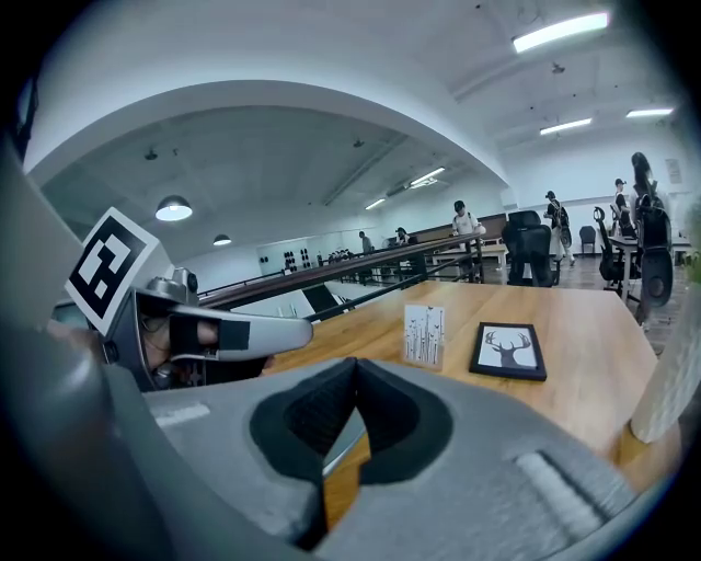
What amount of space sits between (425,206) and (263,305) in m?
6.14

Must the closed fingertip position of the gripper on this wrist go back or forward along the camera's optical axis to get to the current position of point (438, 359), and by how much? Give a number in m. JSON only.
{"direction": "forward", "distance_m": 0.202}

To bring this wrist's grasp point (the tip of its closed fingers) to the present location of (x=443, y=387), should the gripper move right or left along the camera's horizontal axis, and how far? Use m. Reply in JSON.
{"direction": "right", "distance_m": 0.048}

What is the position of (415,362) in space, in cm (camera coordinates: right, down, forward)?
(14.1, 19.7, 34.5)

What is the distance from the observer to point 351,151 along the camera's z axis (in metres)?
3.22

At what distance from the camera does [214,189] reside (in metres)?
2.99

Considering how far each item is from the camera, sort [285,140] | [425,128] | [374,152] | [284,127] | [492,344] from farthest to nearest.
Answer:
1. [374,152]
2. [285,140]
3. [284,127]
4. [425,128]
5. [492,344]

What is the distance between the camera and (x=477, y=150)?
200.2 centimetres

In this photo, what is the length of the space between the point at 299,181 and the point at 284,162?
0.91 m

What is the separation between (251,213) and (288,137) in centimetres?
302.4

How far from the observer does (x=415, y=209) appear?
528.5 centimetres

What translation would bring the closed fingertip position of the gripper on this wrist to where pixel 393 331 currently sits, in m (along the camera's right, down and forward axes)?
(0.136, 0.125, 0.412)

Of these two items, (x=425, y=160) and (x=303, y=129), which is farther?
(x=425, y=160)

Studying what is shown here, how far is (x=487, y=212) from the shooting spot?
3974 millimetres

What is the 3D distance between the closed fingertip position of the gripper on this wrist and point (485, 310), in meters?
0.61

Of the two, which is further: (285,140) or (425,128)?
(285,140)

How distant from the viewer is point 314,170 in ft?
12.07

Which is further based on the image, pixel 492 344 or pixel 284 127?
pixel 284 127

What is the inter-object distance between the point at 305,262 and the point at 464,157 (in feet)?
15.70

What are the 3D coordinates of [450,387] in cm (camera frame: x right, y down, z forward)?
(4.5, 5.1, 6.2)

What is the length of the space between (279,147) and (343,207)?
3210 millimetres

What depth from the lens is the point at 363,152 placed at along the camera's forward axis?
3.33 m

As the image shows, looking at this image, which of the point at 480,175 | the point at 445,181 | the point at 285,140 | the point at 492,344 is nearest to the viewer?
the point at 492,344

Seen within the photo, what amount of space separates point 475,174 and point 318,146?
4604 mm

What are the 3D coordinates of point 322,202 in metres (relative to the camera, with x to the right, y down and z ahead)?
(-1.106, -2.605, 5.448)

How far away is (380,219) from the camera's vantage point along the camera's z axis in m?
5.61

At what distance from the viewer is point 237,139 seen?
196.4 centimetres
